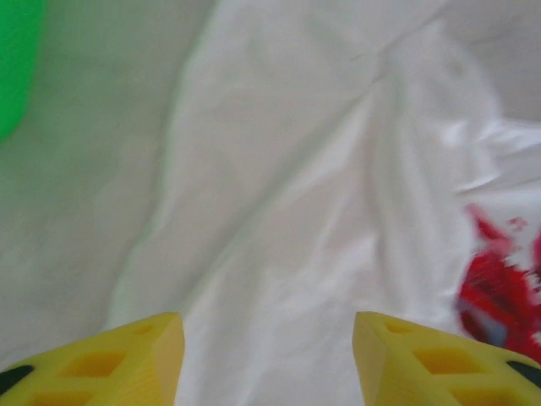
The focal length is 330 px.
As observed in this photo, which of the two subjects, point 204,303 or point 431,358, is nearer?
point 431,358

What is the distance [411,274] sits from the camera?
0.830 ft

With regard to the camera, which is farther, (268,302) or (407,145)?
(407,145)

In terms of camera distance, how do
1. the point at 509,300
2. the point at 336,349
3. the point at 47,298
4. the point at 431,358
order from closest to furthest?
the point at 431,358 < the point at 47,298 < the point at 336,349 < the point at 509,300

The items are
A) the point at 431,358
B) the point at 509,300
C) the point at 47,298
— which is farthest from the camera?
the point at 509,300

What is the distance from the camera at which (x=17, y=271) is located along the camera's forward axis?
0.212 metres

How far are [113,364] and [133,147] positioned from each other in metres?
0.183

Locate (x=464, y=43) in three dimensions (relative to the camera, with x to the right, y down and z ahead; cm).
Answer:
(16.6, -13.4, 27.4)

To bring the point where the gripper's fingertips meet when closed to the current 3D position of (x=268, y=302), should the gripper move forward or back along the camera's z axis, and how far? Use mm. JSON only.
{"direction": "forward", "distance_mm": 142}

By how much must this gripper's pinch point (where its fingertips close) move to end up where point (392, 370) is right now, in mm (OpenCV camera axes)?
(25, -1, -26)

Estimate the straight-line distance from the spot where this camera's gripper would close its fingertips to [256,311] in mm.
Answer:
147

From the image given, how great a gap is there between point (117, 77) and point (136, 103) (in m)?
0.022

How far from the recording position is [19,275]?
21.2cm

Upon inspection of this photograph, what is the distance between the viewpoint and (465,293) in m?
0.259

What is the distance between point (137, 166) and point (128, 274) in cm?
7.4

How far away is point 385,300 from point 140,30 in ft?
0.872

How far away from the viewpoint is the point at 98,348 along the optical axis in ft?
0.232

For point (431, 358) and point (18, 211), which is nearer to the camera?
point (431, 358)

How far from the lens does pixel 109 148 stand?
226 millimetres

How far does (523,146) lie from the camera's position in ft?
0.907

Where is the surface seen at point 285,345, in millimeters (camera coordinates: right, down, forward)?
(14, 100, 235)

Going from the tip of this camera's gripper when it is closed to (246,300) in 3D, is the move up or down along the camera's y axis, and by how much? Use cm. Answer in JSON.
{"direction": "down", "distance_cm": 3.3}

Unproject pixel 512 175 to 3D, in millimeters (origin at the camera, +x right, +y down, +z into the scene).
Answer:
(206, -24, 273)

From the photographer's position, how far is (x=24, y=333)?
21.0 cm

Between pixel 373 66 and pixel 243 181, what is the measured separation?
0.138m

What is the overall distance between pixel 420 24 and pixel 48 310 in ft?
1.143

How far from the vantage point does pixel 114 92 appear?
0.228 metres
